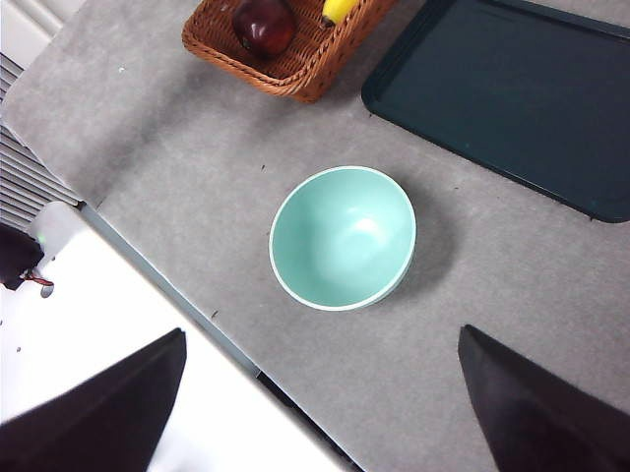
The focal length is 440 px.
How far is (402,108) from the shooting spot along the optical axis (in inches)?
16.80

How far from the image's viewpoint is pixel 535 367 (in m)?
0.096

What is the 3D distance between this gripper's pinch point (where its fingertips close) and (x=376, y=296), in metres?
0.197

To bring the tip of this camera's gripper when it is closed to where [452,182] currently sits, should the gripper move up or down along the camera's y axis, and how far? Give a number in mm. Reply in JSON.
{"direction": "up", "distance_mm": 75}

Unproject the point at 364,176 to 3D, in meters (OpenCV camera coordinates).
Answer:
(0.034, -0.048, 0.362)

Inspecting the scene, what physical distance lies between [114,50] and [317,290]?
48.8 centimetres

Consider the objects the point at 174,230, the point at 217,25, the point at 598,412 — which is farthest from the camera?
the point at 217,25

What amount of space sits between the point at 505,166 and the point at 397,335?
0.548 feet

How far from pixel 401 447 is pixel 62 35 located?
743 mm

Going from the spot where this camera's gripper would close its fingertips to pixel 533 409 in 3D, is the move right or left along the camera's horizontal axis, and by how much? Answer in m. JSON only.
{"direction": "right", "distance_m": 0.040}

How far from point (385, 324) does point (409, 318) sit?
0.020 meters

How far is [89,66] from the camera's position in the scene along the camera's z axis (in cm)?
63.1

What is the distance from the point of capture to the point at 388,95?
43.8 centimetres

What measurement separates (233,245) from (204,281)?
0.046 m

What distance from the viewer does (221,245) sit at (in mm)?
445

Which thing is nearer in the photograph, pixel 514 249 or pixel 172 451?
pixel 514 249

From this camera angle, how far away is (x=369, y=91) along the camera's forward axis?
1.461 ft

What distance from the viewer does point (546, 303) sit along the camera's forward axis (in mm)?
327

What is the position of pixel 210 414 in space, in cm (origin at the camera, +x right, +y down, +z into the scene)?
(-9.7, 15.6, 38.5)

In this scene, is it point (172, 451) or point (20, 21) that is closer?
point (172, 451)

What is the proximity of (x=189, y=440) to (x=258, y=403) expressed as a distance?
0.069 meters

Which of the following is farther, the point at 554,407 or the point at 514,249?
the point at 514,249

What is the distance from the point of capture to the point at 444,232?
0.373m

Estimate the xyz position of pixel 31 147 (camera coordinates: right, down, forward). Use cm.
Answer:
(-39.7, -11.9, 60.8)

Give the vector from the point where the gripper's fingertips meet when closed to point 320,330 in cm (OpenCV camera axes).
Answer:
(-0.3, 5.3, 25.7)

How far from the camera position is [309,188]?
371mm

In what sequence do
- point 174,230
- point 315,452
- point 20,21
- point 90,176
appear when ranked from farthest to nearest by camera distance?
1. point 20,21
2. point 90,176
3. point 174,230
4. point 315,452
